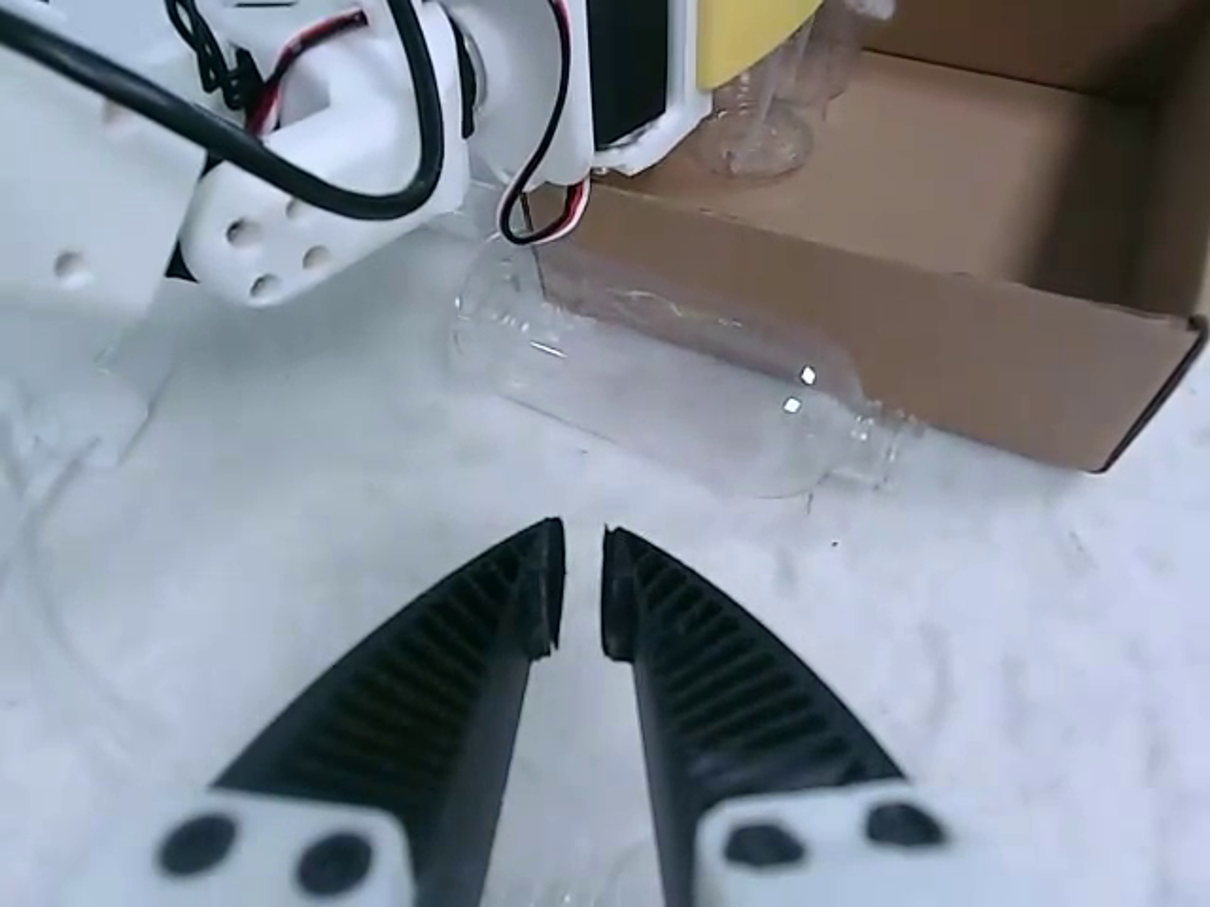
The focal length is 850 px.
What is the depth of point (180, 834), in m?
0.07
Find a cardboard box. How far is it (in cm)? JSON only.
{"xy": [993, 222], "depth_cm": 25.7}
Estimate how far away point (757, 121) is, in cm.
28.4
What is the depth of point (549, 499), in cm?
21.1
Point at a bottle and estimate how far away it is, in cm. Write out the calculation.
Location: (749, 407)
Edge pixels: (458, 299), (893, 457)
Span in the image = sqrt((893 - 458)^2 + (457 - 299)^2) = 463 px
Actual span: about 13.0 cm
Depth = focal length * actual span / span in the image = 850 * 13.0 / 463 = 23.9 cm
